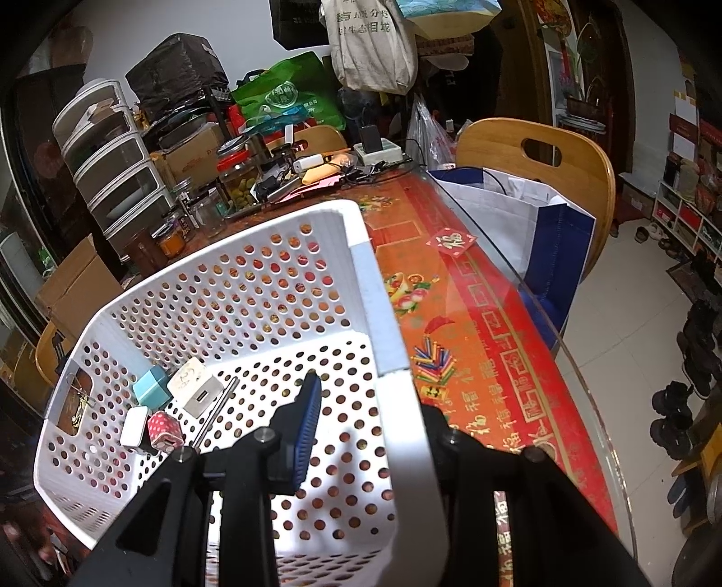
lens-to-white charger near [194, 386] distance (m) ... 0.217
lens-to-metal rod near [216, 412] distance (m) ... 0.219
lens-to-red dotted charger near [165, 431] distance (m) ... 0.187
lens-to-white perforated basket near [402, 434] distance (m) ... 0.064
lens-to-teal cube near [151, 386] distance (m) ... 0.223
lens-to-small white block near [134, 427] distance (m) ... 0.190
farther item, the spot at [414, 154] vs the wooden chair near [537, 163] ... spot at [414, 154]
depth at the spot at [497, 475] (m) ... 0.063
